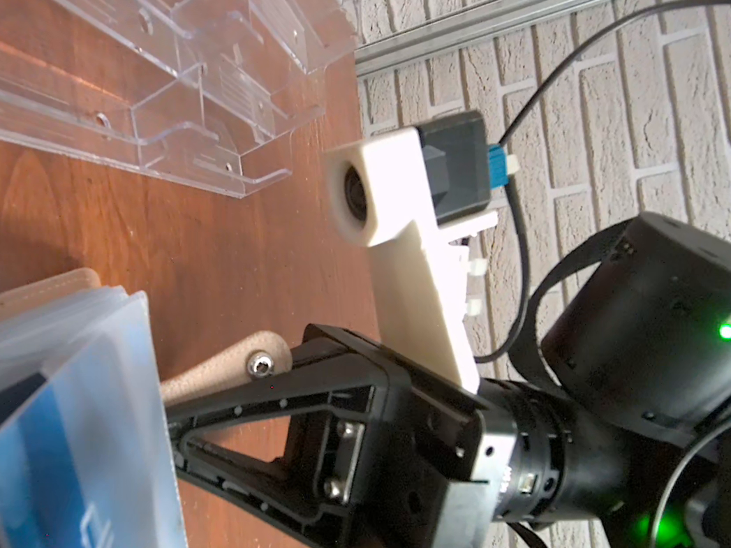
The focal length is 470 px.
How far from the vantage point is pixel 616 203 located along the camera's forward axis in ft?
2.367

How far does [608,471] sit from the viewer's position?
205 mm

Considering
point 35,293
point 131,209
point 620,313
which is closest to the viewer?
point 35,293

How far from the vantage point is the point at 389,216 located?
162 mm

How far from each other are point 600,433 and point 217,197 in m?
0.192

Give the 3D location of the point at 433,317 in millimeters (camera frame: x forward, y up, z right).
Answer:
(174, -15, 22)

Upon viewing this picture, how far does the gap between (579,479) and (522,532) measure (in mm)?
56

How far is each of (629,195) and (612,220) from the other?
0.111 ft

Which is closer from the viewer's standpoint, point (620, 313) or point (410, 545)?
point (410, 545)

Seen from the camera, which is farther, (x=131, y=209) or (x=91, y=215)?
(x=131, y=209)

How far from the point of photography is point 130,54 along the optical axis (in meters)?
0.172

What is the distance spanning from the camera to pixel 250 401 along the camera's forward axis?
0.153m

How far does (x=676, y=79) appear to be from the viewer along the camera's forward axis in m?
0.727

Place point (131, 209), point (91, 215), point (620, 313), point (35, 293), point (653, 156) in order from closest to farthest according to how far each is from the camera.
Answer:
point (35, 293) < point (91, 215) < point (131, 209) < point (620, 313) < point (653, 156)

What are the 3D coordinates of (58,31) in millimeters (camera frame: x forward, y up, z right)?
(136, 71, -95)

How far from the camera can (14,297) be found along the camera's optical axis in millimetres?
104

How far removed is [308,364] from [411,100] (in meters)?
0.684

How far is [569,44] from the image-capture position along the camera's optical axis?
2.478 feet

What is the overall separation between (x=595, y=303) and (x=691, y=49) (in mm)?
666

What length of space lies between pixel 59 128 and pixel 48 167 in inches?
0.53

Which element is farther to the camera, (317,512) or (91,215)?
(317,512)

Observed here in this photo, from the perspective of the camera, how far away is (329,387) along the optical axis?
15.7 centimetres

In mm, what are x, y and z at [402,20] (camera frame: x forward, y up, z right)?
(744, 335, 40)
